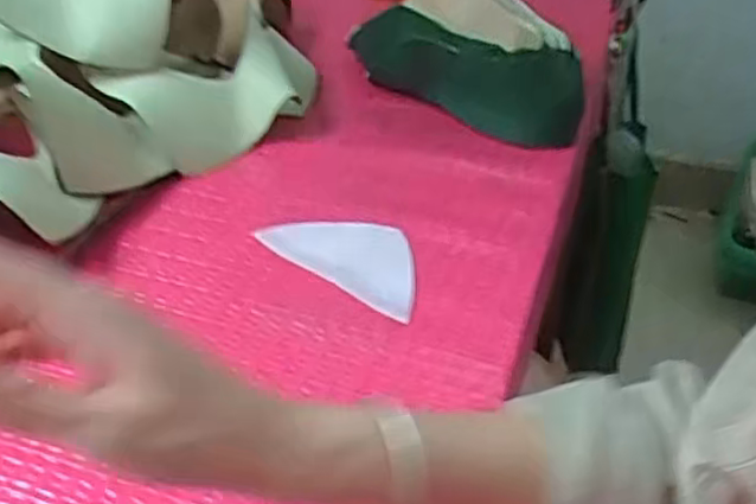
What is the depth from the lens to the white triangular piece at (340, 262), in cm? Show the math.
Opposite edges: (256, 231), (410, 319)
Physical size across the line of sight: about 13.1 cm
Size in the image = sqrt((410 - 256)^2 + (319 - 231)^2) = 177 px
Focal length: about 780 px
Depth = focal length * physical size / size in the image = 780 * 13.1 / 177 = 57.7 cm
